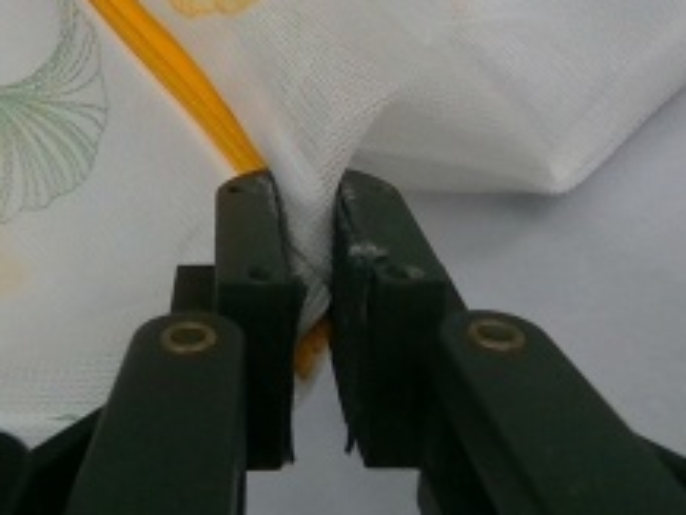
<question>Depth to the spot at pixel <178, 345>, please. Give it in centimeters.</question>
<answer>around 6.9cm</answer>
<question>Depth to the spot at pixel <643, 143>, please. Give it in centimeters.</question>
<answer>around 14.0cm</answer>
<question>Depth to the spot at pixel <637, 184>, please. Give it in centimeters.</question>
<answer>around 14.4cm</answer>
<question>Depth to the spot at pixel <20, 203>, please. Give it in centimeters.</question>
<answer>around 16.4cm</answer>
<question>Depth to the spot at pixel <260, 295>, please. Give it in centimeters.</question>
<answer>around 7.7cm</answer>
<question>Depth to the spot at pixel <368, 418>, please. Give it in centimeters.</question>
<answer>around 8.2cm</answer>
